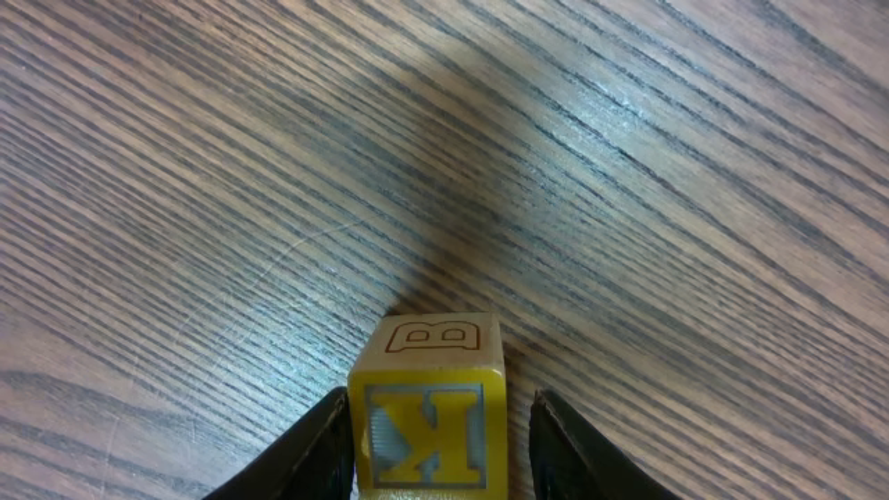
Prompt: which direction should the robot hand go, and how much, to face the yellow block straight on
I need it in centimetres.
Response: Left: 0.2 centimeters, then up: 1.4 centimeters.

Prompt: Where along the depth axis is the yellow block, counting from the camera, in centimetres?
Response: About 8.4 centimeters.

